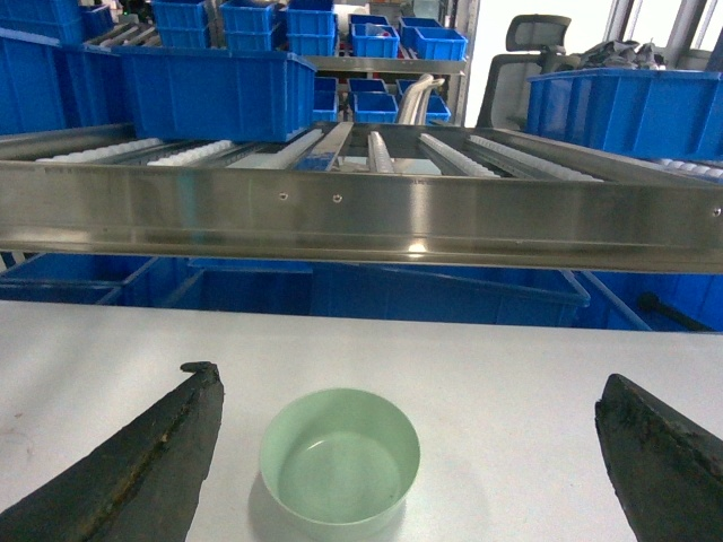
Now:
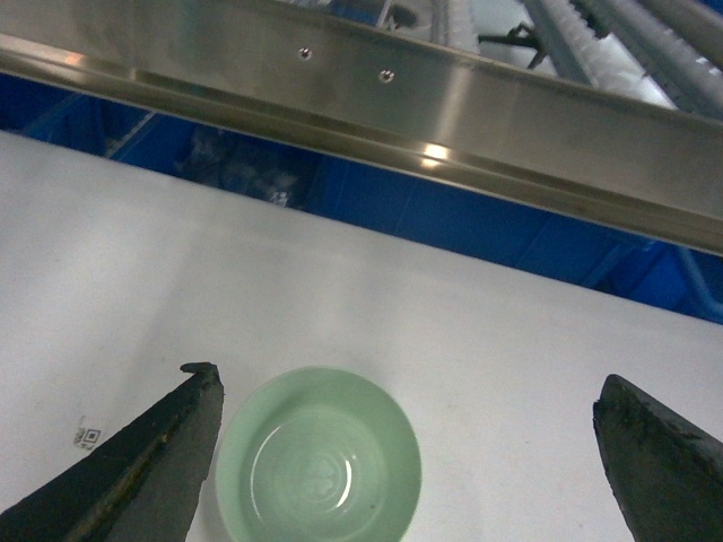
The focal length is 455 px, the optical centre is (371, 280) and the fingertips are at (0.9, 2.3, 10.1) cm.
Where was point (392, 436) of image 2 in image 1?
[396, 435]
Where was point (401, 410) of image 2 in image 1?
[403, 413]
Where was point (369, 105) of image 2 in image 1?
[337, 219]
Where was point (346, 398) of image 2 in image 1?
[354, 417]
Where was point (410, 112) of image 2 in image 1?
[368, 217]
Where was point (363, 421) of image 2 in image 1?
[372, 437]
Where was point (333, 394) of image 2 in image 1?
[344, 418]
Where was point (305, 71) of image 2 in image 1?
[286, 207]
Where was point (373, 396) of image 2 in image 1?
[378, 409]
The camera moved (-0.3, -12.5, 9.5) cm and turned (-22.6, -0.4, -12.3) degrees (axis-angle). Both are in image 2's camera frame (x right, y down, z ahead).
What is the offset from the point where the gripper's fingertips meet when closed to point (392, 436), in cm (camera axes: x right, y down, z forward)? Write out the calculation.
Same point in image 1: (396, 435)
Lens distortion: small
Without the rotation = (396, 435) rotated by (22.6, 0.4, 12.3) degrees = (385, 253)
Disparity in y = 253 - 436 = -183 px
Pixels from centre = 253 - 280 = -27 px
Depth = (focal length · move down - pixels from centre · move ahead) / disparity = (455 · (-12.5) - (-27) · 9.5) / (-183) = (-5687.5 - (-256.5)) / (-183) = -5431 / (-183) = 29.7 cm
Right of the camera = (x - centre x) · depth / focal length = (392 - 371) · 29.7 / 455 = 1.4 cm
Down from the camera = (y - centre y) · depth / focal length = (436 - 280) · 29.7 / 455 = 10.2 cm
Offset = (right, down, depth) - fingertips = (1.4, 10.2, 29.7) - (0.9, 2.3, 10.1) = (0.5, 7.9, 19.6) cm
Between the fingers? no
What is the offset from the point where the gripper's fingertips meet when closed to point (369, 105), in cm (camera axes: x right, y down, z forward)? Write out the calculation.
Same point in image 1: (337, 219)
Lens distortion: small
Without the rotation = (337, 219) rotated by (22.6, 0.4, 12.3) degrees = (373, 10)
Disparity in y = 10 - 105 = -95 px
Pixels from centre = 10 - 280 = -270 px
Depth = (focal length · move down - pixels from centre · move ahead) / disparity = (455 · (-12.5) - (-270) · 9.5) / (-95) = (-5687.5 - (-2565)) / (-95) = -3122.5 / (-95) = 32.9 cm
Right of the camera = (x - centre x) · depth / focal length = (369 - 371) · 32.9 / 455 = -0.1 cm
Down from the camera = (y - centre y) · depth / focal length = (105 - 280) · 32.9 / 455 = -12.7 cm
Offset = (right, down, depth) - fingertips = (-0.1, -12.7, 32.9) - (0.9, 2.3, 10.1) = (-1.0, -15.0, 22.8) cm
Between the fingers? no
